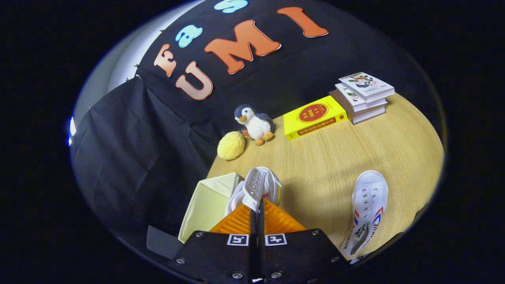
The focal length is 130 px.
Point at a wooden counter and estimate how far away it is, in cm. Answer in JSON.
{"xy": [335, 165], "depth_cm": 32.0}
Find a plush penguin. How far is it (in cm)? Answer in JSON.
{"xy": [255, 123], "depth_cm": 60.5}
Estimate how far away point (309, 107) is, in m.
0.556
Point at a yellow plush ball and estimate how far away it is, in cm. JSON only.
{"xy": [230, 145], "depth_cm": 64.9}
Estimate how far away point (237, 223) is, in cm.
8.8
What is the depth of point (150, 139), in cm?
81.9
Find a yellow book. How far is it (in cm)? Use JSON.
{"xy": [313, 117], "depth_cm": 47.9}
